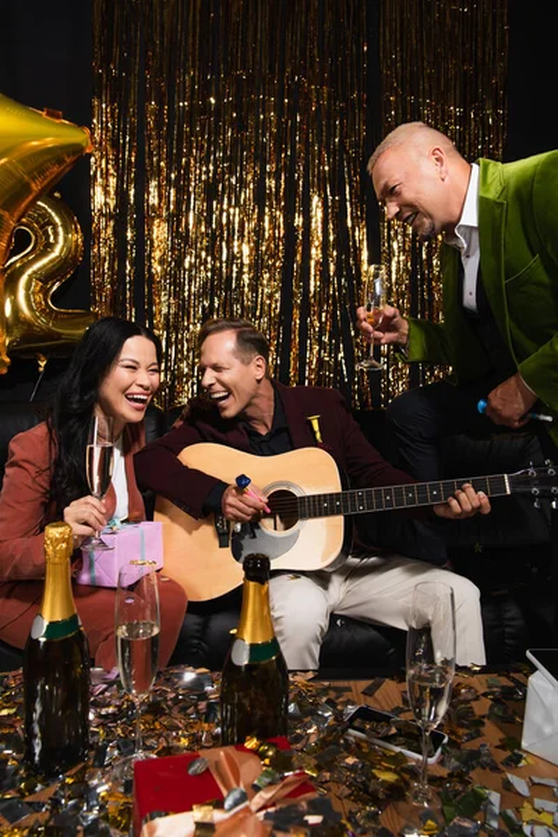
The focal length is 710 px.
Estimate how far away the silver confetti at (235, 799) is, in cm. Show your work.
Opposite edges: (223, 799), (248, 799)
Real size ≈ 2.7 cm
Apparent size = 248 − 223 = 25 px
Distance = focal length × real size / apparent size = 710 × 2.7 / 25 = 76.7 cm
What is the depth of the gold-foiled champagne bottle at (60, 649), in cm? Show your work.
Opposite edges: (56, 522), (54, 776)
Real size ≈ 37.6 cm
Apparent size = √((56 − 54)² + (776 − 522)²) = 254 px
Distance = focal length × real size / apparent size = 710 × 37.6 / 254 = 105.1 cm
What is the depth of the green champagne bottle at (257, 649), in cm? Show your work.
Opposite edges: (254, 554), (254, 738)
Real size ≈ 27.3 cm
Apparent size = 738 − 554 = 184 px
Distance = focal length × real size / apparent size = 710 × 27.3 / 184 = 105.3 cm
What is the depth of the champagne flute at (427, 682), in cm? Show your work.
Opposite edges: (436, 589), (434, 806)
Real size ≈ 29.1 cm
Apparent size = √((436 − 434)² + (806 − 589)²) = 217 px
Distance = focal length × real size / apparent size = 710 × 29.1 / 217 = 95.2 cm
